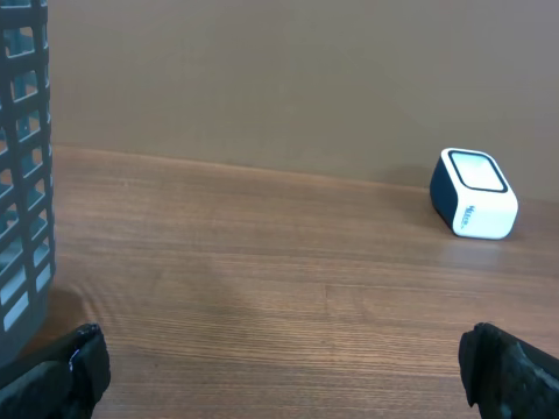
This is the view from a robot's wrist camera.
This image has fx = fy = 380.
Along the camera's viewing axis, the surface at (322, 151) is 614 millimeters out.
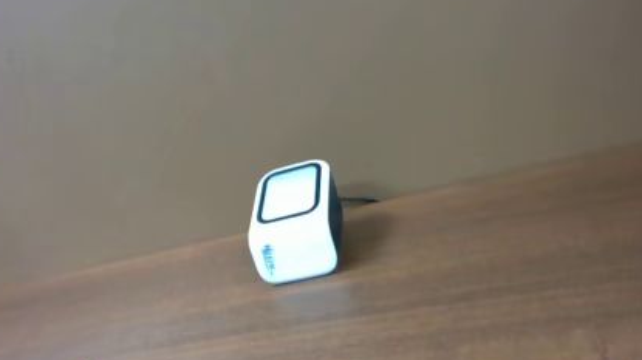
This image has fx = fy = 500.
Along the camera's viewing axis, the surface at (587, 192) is 490 millimeters out.
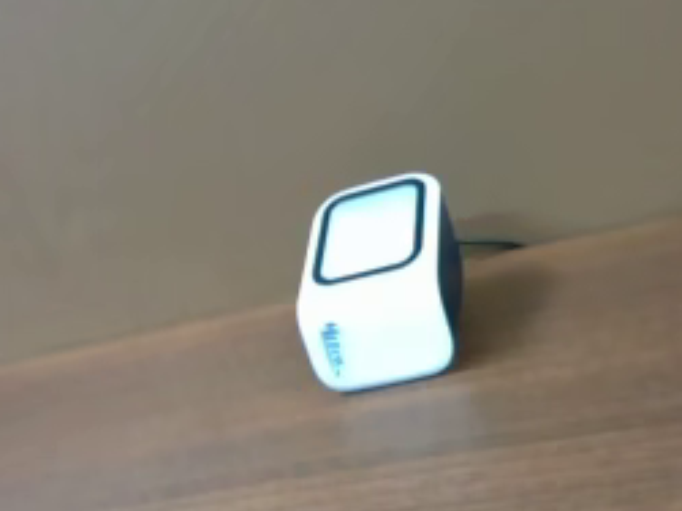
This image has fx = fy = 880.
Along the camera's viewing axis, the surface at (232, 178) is 670 millimeters out.
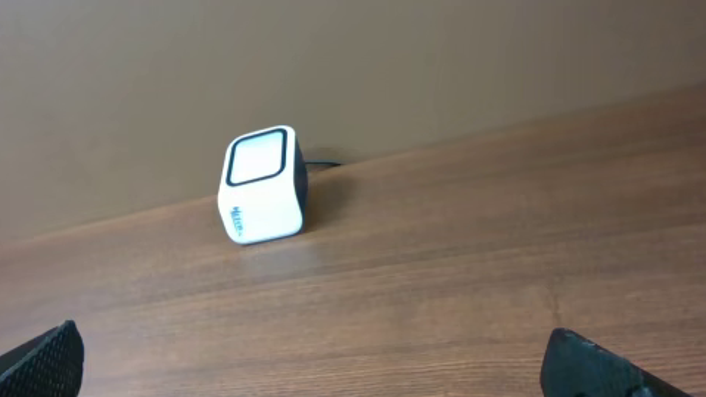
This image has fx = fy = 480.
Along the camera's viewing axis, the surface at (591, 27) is 538 millimeters out.
